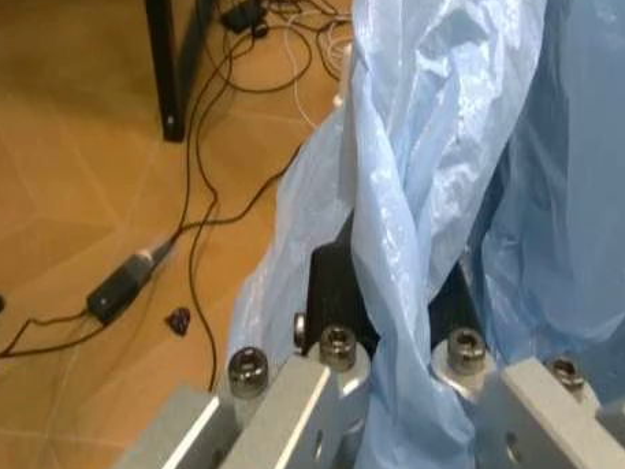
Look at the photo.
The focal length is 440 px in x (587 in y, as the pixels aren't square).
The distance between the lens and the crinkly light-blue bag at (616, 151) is twelve centimetres.
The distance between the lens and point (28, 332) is ninety-five centimetres.
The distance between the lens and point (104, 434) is eighty-six centimetres.
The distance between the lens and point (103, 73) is one hundred forty-two centimetres.
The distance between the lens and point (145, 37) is one hundred fifty-three centimetres.
